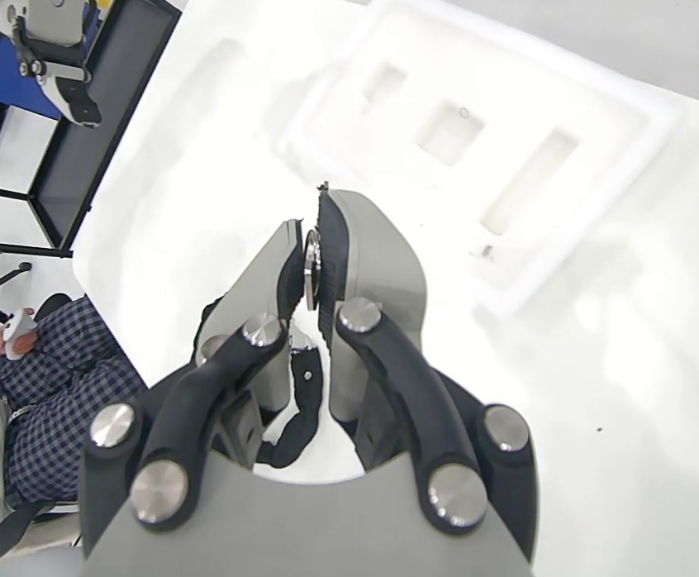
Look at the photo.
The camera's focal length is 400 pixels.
depth of point 586,459
(in cm) 34.2 centimetres.
depth of the white foam tray at 634,131
(in cm) 29.6 centimetres.
depth of point 421,445
(in cm) 6.9 centimetres.
depth of point 571,455
(in cm) 34.7 centimetres.
depth of point 386,416
(in cm) 8.0 centimetres.
depth of point 158,314
(in cm) 58.2 centimetres.
